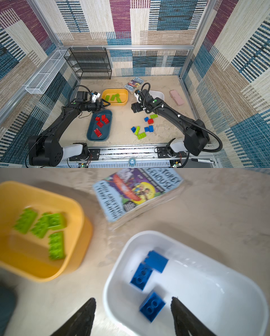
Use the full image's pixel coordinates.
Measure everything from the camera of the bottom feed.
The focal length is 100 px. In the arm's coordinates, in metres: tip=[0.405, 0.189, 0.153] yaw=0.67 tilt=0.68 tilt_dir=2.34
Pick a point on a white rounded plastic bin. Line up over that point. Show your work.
White rounded plastic bin: pixel (113, 273)
Going straight down, the gripper lands at: (138, 288)
Gap right in the picture ≈ -0.041 m
Gap up in the picture ≈ 0.030 m
Picture right, in the arm's axes = (cos(yaw), sin(yaw)) = (cos(0.67), sin(0.67)) = (0.784, 0.621)
Picture up, in the arm's axes = (-sin(yaw), cos(yaw)) = (-0.621, 0.784)
Move = gap right * picture right + gap up * picture up = -0.041 * (0.784, 0.621) + 0.030 * (-0.621, 0.784) = (-0.051, -0.002) m
Target = tip + move = (0.405, 0.189) + (-0.051, -0.002) = (0.354, 0.187) m
Length of the move = sqrt((-0.051)^2 + (-0.002)^2) = 0.051 m
Lined up already (within 0.02 m)? 0.051 >= 0.02, so no
